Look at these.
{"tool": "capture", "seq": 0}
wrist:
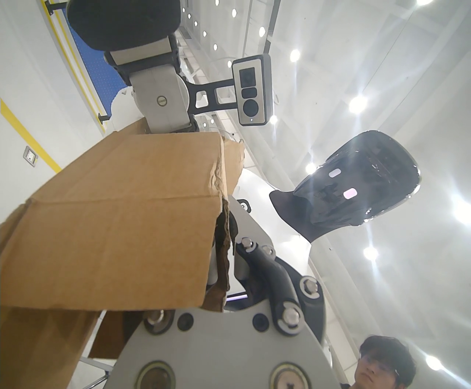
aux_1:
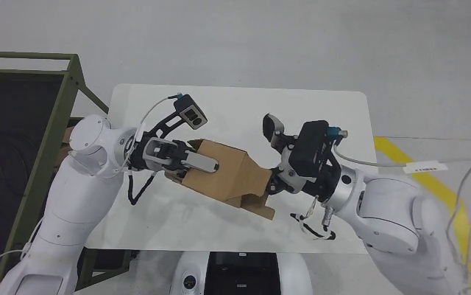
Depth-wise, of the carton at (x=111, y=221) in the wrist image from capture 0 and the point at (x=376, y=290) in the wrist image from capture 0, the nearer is the carton at (x=111, y=221) in the wrist image from capture 0.
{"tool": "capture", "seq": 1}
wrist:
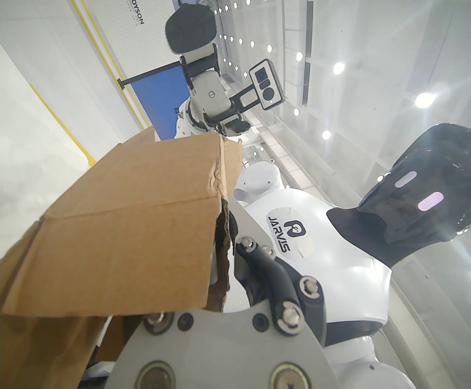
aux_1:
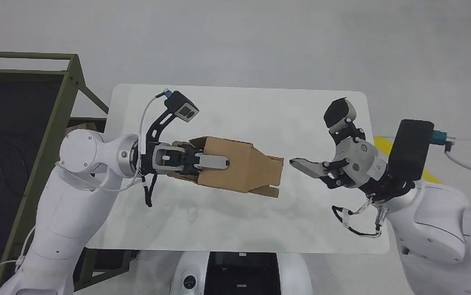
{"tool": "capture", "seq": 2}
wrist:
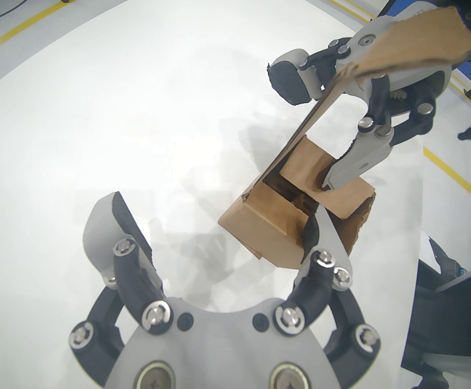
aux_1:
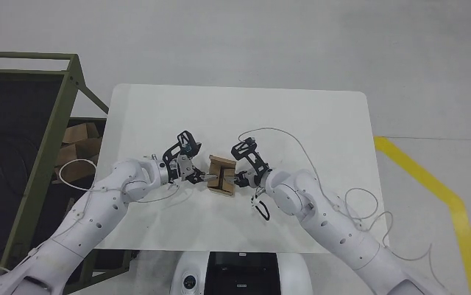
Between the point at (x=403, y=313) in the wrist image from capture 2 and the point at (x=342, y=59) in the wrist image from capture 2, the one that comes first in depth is the point at (x=342, y=59) in the wrist image from capture 2.
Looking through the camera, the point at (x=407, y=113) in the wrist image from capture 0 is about 287 cm away.
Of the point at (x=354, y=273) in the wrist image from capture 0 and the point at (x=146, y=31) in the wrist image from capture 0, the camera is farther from the point at (x=354, y=273) in the wrist image from capture 0.
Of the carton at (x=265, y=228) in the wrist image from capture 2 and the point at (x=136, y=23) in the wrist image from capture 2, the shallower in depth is the carton at (x=265, y=228) in the wrist image from capture 2.
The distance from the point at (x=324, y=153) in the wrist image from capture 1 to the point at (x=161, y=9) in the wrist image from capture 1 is 527 cm.
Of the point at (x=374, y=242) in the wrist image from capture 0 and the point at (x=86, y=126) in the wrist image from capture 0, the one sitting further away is the point at (x=374, y=242) in the wrist image from capture 0.
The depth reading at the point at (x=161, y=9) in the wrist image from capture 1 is 189 cm.
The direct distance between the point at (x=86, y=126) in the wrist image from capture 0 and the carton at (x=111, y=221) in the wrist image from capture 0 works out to 304 cm.
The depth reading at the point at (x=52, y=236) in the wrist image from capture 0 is 6 cm.
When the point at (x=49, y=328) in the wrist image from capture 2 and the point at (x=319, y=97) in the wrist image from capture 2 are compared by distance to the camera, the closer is the point at (x=49, y=328) in the wrist image from capture 2.
